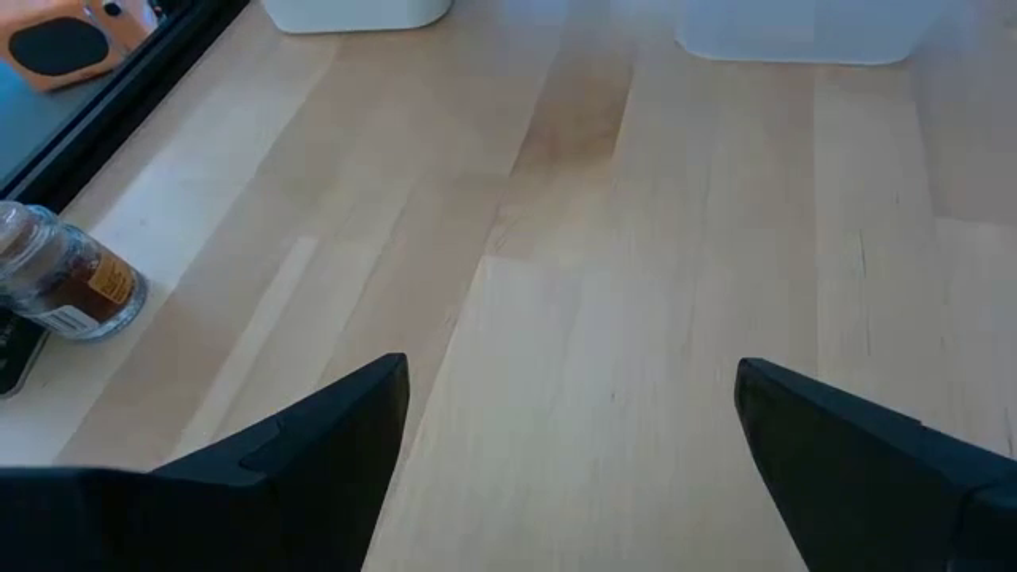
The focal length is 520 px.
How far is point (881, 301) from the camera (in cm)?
20.0
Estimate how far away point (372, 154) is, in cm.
27.6
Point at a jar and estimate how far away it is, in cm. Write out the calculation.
Location: (72, 286)
Edges: (31, 318), (84, 233)
Size in the image = sqrt((84 - 31)^2 + (318 - 233)^2) = 100 px
Physical size: about 4.0 cm
Distance from the camera = focal length * physical size / size in the image = 520 * 4.0 / 100 = 20.8 cm
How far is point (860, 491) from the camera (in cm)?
7.2
